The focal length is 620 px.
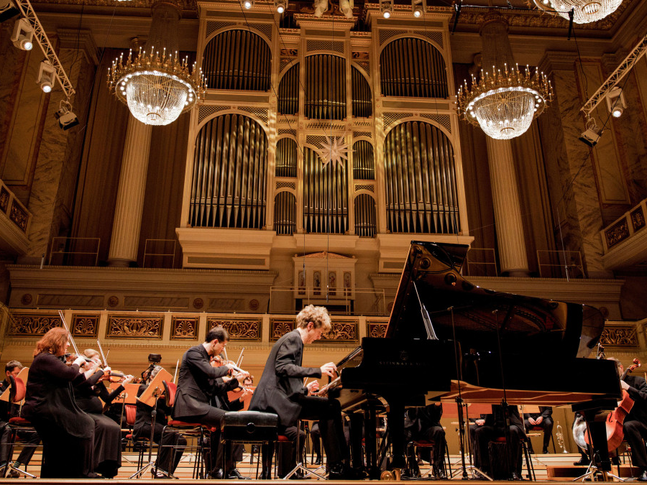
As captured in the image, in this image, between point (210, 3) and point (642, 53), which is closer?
point (642, 53)

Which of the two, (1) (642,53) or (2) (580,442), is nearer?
(2) (580,442)

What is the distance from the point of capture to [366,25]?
485 inches

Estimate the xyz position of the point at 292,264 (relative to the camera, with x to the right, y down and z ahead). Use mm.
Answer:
(-538, 382, 10562)

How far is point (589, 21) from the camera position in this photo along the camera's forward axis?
5708 millimetres

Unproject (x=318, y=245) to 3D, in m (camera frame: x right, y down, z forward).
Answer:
(-0.08, 0.05, 10.07)

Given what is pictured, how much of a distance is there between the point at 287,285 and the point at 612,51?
837cm

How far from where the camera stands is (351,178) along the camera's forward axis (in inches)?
412

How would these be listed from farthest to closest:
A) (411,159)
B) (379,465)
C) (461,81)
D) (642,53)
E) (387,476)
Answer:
(461,81), (411,159), (642,53), (379,465), (387,476)

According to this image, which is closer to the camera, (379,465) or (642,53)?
(379,465)

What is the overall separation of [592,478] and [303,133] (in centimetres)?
739

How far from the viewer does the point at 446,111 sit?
36.9ft

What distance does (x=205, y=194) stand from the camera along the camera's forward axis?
10054 mm

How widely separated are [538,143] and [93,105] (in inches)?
363

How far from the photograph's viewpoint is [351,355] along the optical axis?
4.23m

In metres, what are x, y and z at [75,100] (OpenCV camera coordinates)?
(-4.77, -2.74, 11.79)

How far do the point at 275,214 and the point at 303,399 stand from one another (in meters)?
6.64

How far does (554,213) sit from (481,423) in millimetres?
7705

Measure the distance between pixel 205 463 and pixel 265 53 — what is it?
8.24 metres

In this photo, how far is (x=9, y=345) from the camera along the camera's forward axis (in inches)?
356

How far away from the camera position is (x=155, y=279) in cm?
1038

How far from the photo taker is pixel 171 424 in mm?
4948

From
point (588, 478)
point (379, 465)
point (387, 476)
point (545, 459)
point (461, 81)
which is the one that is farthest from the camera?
point (461, 81)
